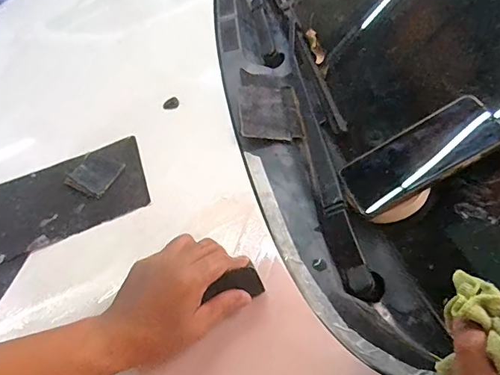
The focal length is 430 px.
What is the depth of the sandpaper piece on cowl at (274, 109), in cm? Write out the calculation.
Endpoints: (270, 76), (270, 140)
Actual size ≈ 9.4 cm
Size in the image = 140 - 76 = 64 px
Depth = focal length * actual size / size in the image = 430 * 9.4 / 64 = 63.2 cm
